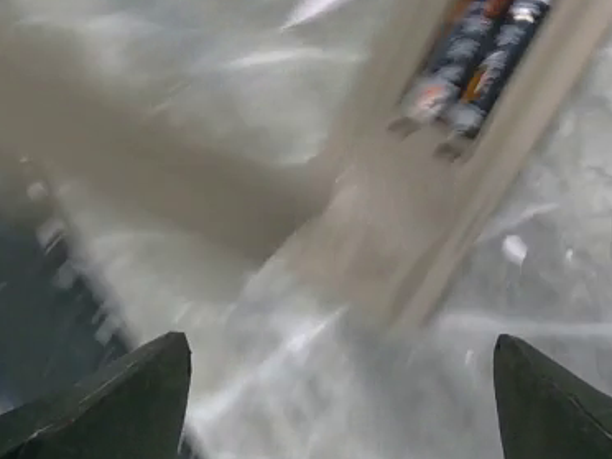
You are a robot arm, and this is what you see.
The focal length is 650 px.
Relative to the end effector, the remote at (520,45) falls on the right.
The approach-axis offset between the TCP and the remote at (520,45) is 2.2 inches.
